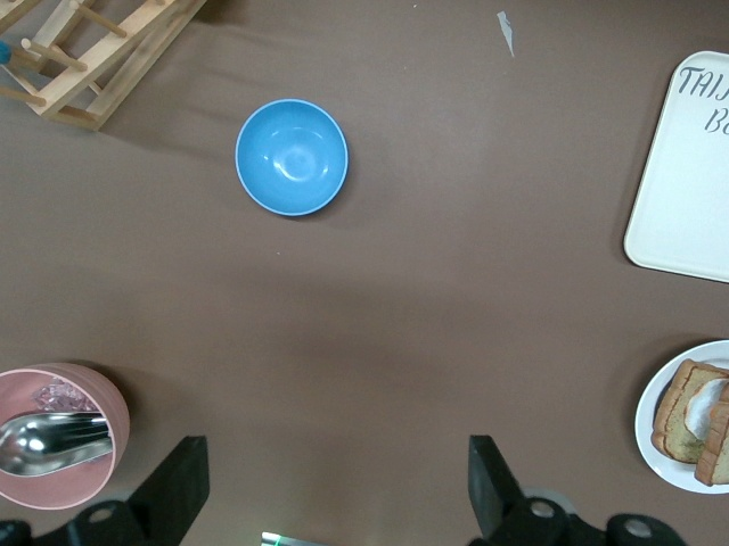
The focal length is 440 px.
1. Tell me how wide the blue bowl @ (292, 158) is.
Maybe 13.4 cm.
2. Estimate, in the real 3D scene, the distance from the egg slice @ (699, 406) to the plate @ (677, 472).
Somewhere around 10.5 cm.
3. Tell me the distance from the viewpoint to the plate @ (677, 472).
Its depth is about 59.9 cm.
4. Give the depth of the egg slice @ (699, 406) relative to the camera.
I'd estimate 56.6 cm.
